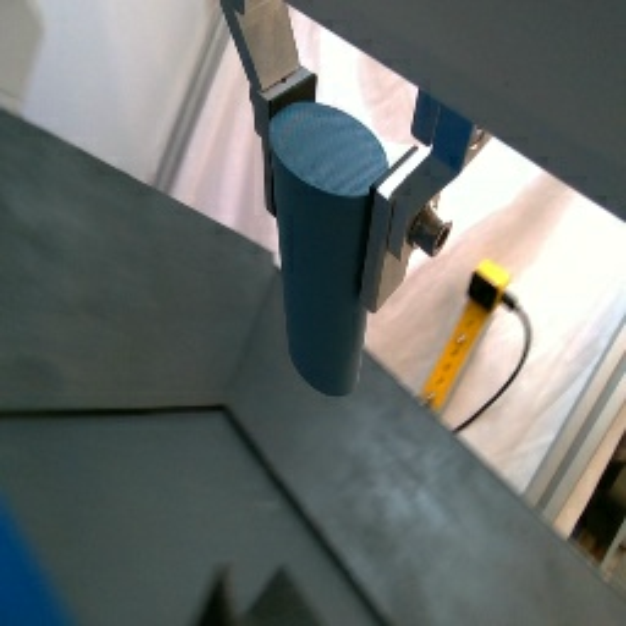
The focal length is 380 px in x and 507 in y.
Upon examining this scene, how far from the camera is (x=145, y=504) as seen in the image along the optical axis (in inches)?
13.38

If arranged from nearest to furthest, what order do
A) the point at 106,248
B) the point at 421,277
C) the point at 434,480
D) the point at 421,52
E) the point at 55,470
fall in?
1. the point at 421,52
2. the point at 55,470
3. the point at 106,248
4. the point at 434,480
5. the point at 421,277

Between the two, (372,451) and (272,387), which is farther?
(272,387)

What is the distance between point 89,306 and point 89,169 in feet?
0.368

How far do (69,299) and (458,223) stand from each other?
1.786ft

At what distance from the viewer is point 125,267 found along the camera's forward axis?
0.428 meters

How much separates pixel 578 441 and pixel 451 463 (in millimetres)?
167

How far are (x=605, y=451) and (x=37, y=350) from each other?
0.668 metres

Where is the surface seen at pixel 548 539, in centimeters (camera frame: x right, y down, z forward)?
(28.4, 19.6, 44.2)

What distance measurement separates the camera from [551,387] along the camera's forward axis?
542 millimetres

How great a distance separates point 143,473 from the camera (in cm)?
36.6

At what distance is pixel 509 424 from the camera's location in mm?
565

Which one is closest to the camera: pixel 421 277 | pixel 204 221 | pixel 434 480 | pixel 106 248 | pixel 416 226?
pixel 416 226

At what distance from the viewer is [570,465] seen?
1.603 ft

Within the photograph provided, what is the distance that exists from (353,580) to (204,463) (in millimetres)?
193

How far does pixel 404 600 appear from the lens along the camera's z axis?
16.04 inches

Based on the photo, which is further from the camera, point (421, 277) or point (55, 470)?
point (421, 277)

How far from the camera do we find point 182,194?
3.202 ft

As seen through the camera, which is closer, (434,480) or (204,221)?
(434,480)

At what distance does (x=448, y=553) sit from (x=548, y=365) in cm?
26.5

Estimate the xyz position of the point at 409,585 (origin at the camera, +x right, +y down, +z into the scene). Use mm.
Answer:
(114, 221, 415)

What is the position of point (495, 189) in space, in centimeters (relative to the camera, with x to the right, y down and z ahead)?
(29.8, -14.9, 59.8)

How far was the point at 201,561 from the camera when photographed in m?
0.331
